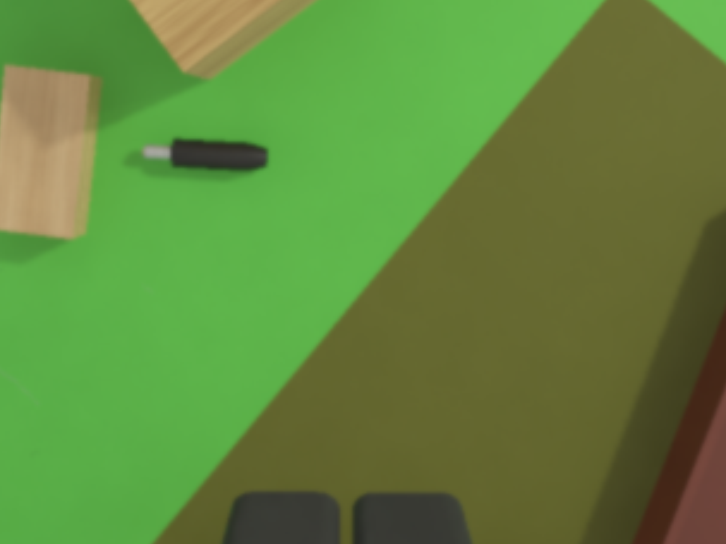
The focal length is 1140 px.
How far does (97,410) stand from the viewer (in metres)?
0.437

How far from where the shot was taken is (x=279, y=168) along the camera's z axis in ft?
1.394

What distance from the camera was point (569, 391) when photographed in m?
0.437

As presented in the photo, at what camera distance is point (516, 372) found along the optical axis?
0.435 metres

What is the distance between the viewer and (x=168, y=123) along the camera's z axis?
0.422m

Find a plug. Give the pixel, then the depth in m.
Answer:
(209, 154), 0.413 m

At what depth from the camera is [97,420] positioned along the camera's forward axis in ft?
1.434
